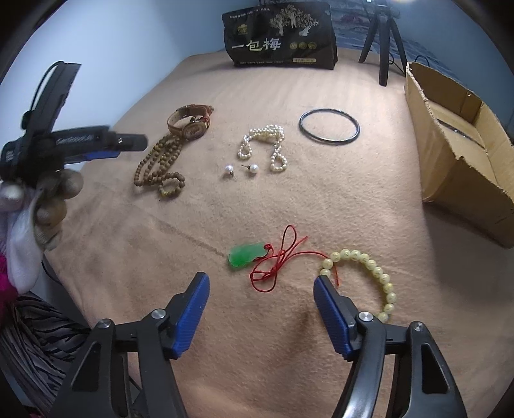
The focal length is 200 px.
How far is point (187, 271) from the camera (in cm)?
15.5
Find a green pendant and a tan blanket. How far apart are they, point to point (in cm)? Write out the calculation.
Green pendant: at (245, 255), depth ≈ 15.0 cm
Tan blanket: at (320, 200), depth ≈ 15.6 cm
Difference in the image plane ≈ 7.5 cm
Depth difference = 15.6 − 15.0 = 0.6 cm
Straight-line distance = √(difference in the image plane² + depth difference²) = √(7.5² + 0.6²) = 7.5 cm
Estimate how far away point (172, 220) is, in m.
0.183
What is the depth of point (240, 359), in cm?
11.7
